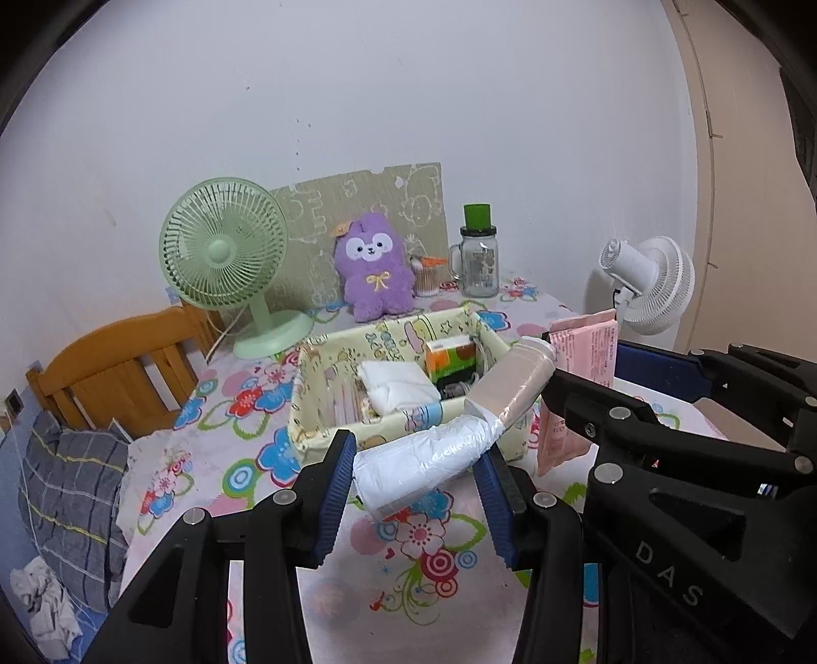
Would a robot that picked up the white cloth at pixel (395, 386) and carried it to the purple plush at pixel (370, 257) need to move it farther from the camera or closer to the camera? farther
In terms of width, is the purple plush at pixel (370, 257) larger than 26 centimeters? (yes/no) no
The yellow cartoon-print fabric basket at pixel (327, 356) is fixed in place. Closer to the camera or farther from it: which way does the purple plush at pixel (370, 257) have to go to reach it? closer
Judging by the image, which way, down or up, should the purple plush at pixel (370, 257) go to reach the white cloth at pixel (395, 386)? down
